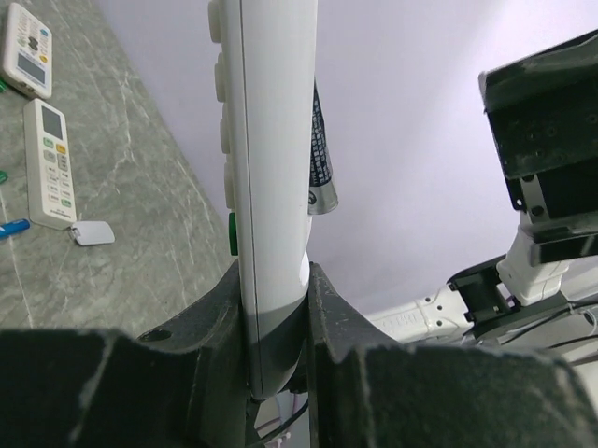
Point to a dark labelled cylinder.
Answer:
(320, 163)

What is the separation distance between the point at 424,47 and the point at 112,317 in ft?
2.222

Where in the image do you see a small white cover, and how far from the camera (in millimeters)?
[90,234], 396 millimeters

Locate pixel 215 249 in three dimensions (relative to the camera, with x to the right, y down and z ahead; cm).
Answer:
(-14.9, 4.2, 66.3)

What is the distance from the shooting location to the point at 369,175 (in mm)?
741

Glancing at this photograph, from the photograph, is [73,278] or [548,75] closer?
[548,75]

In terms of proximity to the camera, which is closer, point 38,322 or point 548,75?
point 548,75

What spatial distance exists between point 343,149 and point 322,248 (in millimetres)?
212

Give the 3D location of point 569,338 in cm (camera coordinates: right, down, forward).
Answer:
(54.3, 22.4, 72.2)

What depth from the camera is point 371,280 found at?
0.794 m

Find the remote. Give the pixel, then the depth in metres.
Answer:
(266,178), 0.078 metres

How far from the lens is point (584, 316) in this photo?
0.708 m

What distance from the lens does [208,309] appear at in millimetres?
94

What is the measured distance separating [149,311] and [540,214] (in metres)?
0.399

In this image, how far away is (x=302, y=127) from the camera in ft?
0.247

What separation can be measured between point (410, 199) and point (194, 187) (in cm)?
43.0

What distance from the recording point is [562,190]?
209 millimetres

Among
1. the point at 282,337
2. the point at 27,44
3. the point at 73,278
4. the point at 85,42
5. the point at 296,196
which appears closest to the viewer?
the point at 296,196

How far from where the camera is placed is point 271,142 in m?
0.074

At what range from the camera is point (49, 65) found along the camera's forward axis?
1.405ft
